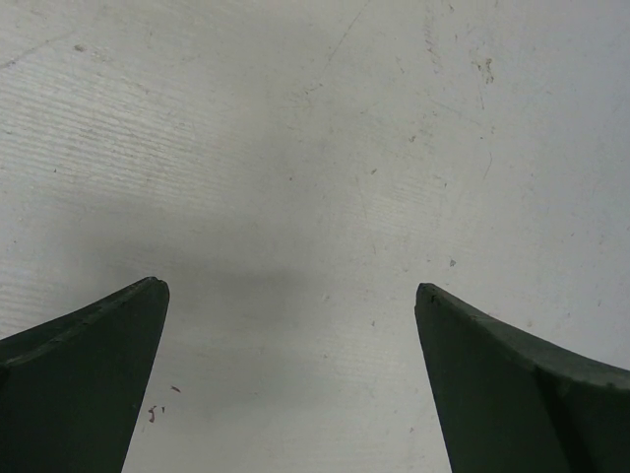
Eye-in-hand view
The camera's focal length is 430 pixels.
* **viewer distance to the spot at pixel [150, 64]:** 19 cm
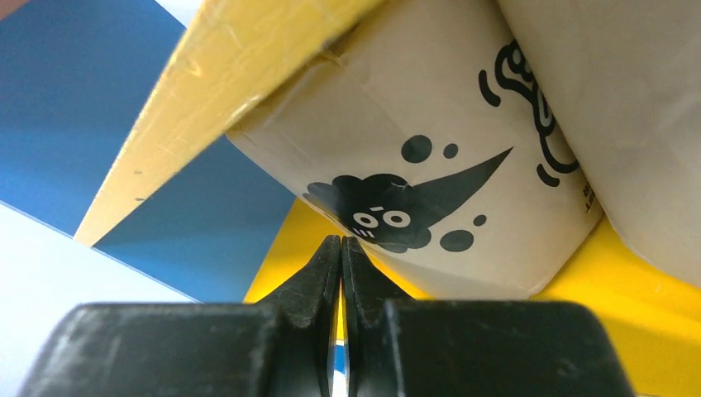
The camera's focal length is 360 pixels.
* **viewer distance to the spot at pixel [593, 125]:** 7 cm
